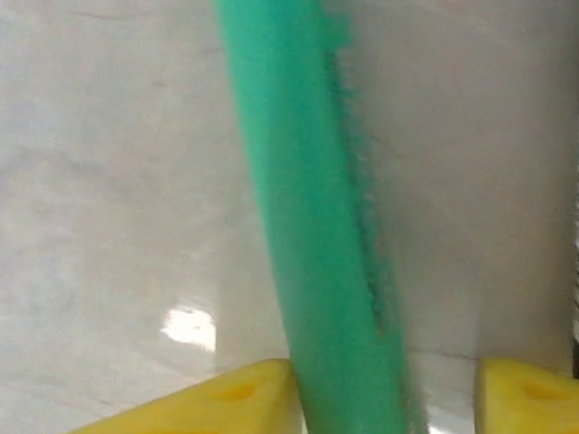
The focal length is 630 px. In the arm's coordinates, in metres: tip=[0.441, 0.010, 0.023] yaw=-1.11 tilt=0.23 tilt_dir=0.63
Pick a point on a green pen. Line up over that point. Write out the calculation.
Green pen: at (288, 169)
Going straight down, the gripper lands at: (388, 393)
Gap right in the image ≈ -0.012 m
Gap up in the image ≈ 0.037 m
Image right, in the arm's axes = (cos(yaw), sin(yaw)) = (cos(-1.11), sin(-1.11)) = (0.445, -0.896)
Image up, in the arm's axes = (-sin(yaw), cos(yaw)) = (0.896, 0.445)
Move = gap right × image right + gap up × image up = -0.012 × (0.445, -0.896) + 0.037 × (0.896, 0.445) = (0.028, 0.027) m
New position = tip + move = (0.441, 0.010) + (0.028, 0.027) = (0.469, 0.037) m
Distance to move = √(0.028² + 0.027²) = 0.039 m
Already lined up (within 0.02 m)? 0.039 ≥ 0.02, so no
